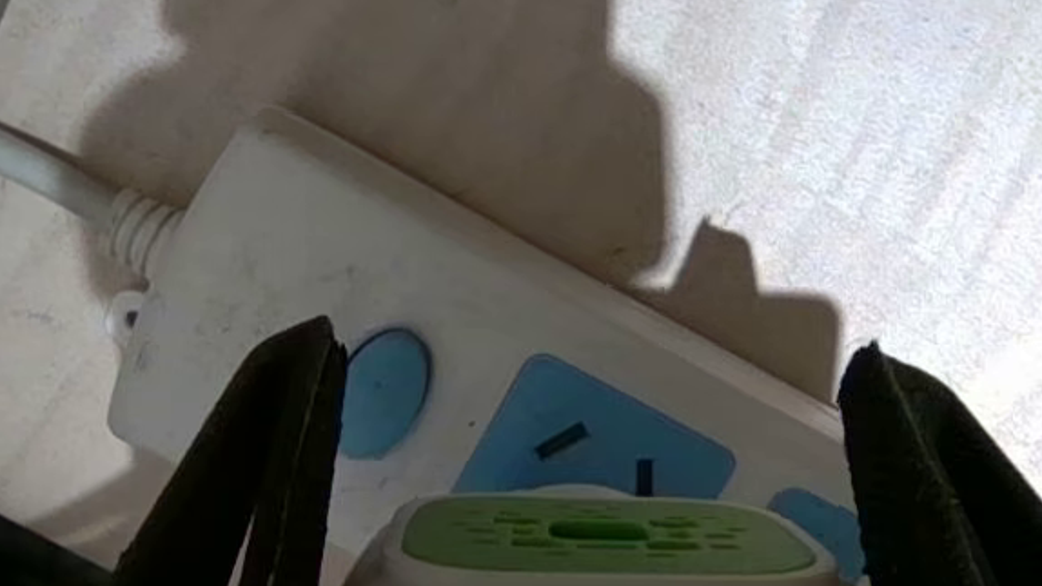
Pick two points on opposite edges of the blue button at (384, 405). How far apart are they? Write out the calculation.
Actual size ≈ 1.9 cm
Opposite edges: (377, 458), (395, 328)
Size in pixels = √((395 − 377)² + (458 − 328)²) = 131 px
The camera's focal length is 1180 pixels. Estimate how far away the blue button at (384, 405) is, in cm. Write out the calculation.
Depth = focal length × actual size ÷ size in pixels = 1180 × 1.9 ÷ 131 = 17.1 cm
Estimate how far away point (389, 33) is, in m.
0.19
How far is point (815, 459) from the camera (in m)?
0.18
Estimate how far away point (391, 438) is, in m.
0.17
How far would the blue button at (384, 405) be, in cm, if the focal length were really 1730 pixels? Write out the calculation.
Depth = focal length × actual size ÷ size in pixels = 1730 × 1.9 ÷ 131 = 25.1 cm
